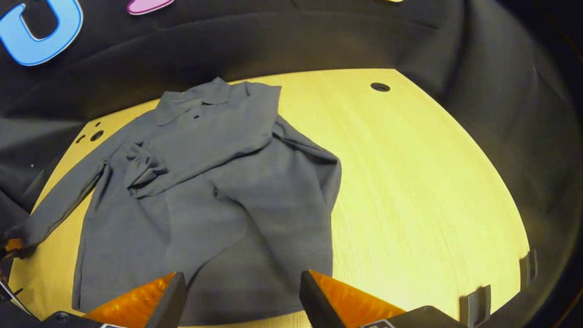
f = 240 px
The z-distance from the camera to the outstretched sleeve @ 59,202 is 312 mm.
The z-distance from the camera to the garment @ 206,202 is 312 mm.
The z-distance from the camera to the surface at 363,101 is 505 mm.
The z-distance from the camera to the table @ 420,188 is 315 mm.
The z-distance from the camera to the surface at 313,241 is 253 mm.
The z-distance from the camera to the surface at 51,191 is 330 mm.
